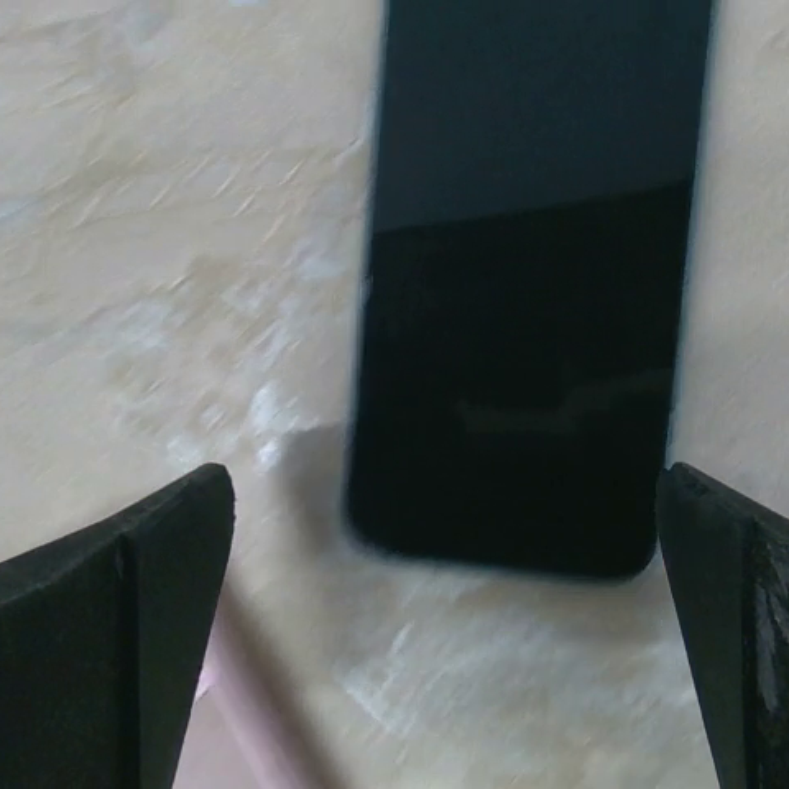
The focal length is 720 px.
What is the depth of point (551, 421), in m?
0.161
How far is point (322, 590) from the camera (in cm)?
16.8
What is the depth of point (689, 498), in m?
0.130
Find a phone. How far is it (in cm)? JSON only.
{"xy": [538, 132], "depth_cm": 15.9}
